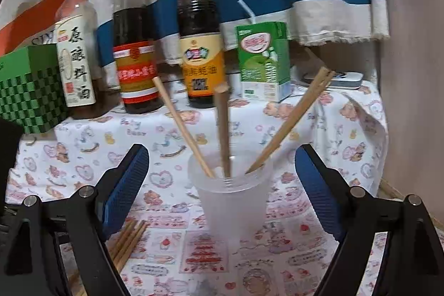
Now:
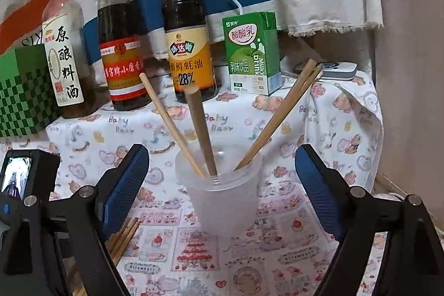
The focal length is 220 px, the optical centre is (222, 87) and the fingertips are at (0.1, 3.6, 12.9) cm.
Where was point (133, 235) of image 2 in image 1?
[140, 237]
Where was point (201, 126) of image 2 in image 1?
[224, 128]
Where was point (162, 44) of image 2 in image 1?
[175, 50]
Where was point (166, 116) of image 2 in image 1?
[179, 120]
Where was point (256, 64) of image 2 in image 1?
[268, 72]
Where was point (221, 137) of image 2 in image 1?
[232, 142]
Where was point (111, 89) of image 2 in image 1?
[124, 92]
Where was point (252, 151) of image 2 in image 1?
[262, 156]
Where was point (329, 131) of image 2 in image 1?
[335, 138]
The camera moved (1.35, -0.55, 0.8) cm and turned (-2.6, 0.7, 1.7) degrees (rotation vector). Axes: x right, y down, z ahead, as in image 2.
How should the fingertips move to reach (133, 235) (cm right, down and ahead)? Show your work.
Match in image 1: (140, 237)
Lens distortion: too large to triangulate
Estimated depth ≈ 22.8 cm
Right of the camera ≈ -12.1 cm
Down from the camera ≈ 20.0 cm
Offset = (right, down, depth) - fingertips = (-12.1, 20.0, 22.8) - (0.1, 3.6, 12.9) = (-12.2, 16.4, 9.9) cm
Would closing now pinch that exact spot? no
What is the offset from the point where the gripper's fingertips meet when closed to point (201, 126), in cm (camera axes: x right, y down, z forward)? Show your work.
Match in image 1: (224, 128)
Lens distortion: small
Corrected for the turn = (224, 128) rotated by (2.6, -0.7, -1.7) degrees = (222, 118)
Disparity in x = 222 - 201 = 21 px
Pixels from centre = 222 - 222 = 0 px
Depth = (focal length * move right - pixels from centre * move ahead) / disparity = (220 * 1.35 - 0 * 0.8) / 21 = (297 - 0) / 21 = 297 / 21 = 14.1 cm
Right of the camera = (x - centre x) * depth / focal length = (201 - 222) * 14.1 / 220 = -1.3 cm
Down from the camera = (y - centre y) * depth / focal length = (126 - 87) * 14.1 / 220 = 2.5 cm
Offset = (right, down, depth) - fingertips = (-1.3, 2.5, 14.1) - (0.1, 3.6, 12.9) = (-1.4, -1.1, 1.2) cm
Would closing now pinch that exact spot? maybe
